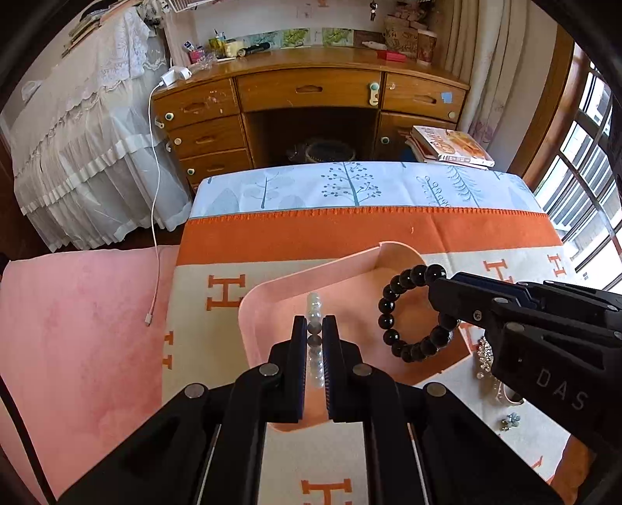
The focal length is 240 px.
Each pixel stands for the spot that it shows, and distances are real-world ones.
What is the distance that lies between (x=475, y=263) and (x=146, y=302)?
557 millimetres

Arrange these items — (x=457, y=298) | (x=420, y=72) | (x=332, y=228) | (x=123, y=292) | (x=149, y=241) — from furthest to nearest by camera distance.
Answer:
(x=149, y=241) → (x=420, y=72) → (x=123, y=292) → (x=332, y=228) → (x=457, y=298)

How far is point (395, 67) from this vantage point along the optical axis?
557 millimetres

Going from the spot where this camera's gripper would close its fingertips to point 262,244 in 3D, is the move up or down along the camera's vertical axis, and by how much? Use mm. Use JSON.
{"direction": "up", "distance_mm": 58}

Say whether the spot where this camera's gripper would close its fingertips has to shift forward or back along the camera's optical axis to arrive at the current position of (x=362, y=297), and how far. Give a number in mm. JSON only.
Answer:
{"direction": "forward", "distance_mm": 112}

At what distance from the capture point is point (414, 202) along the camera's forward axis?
0.31m

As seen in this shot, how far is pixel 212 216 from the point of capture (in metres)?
0.32

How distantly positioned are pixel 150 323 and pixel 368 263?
39.4 cm

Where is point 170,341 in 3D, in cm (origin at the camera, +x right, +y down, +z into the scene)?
(-15.6, 8.7, 22.5)

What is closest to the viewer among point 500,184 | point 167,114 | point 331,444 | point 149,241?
point 331,444

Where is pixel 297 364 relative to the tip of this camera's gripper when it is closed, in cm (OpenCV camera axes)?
(-0.4, 0.2, -4.8)

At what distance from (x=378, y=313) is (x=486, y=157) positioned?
0.70 metres

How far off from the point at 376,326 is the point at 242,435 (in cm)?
19.6

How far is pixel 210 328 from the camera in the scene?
0.23 meters

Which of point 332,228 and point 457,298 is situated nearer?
point 457,298

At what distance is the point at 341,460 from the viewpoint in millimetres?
163

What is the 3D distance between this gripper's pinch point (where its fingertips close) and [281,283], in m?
0.09

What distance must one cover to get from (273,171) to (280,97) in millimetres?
535

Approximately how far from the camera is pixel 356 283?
251 mm

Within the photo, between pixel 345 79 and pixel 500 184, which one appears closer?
pixel 500 184

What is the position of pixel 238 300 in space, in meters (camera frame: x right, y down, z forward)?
(-0.077, 0.040, 0.249)

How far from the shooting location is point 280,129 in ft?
3.43

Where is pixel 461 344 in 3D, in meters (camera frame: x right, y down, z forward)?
(0.131, 0.070, 0.168)

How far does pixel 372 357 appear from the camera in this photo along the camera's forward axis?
0.690ft

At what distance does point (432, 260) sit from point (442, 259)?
16mm

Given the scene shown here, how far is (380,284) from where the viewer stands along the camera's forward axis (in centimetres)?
24.8
